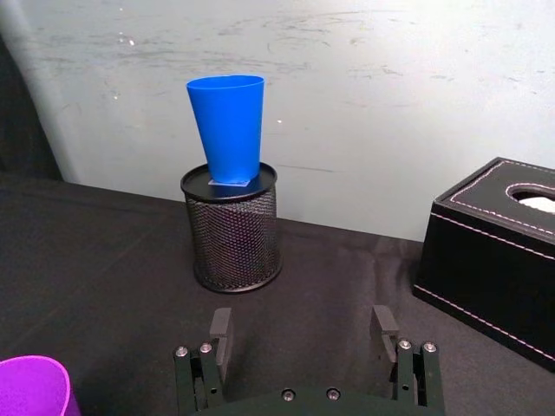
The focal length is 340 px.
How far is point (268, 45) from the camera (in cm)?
58.9
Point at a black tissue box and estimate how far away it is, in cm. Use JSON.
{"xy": [494, 251], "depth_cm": 23.1}
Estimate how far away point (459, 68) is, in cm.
49.6
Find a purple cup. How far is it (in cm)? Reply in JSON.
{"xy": [34, 385], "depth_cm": 16.8}
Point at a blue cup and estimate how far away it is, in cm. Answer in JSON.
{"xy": [227, 126], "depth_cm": 26.5}
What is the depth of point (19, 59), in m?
0.838
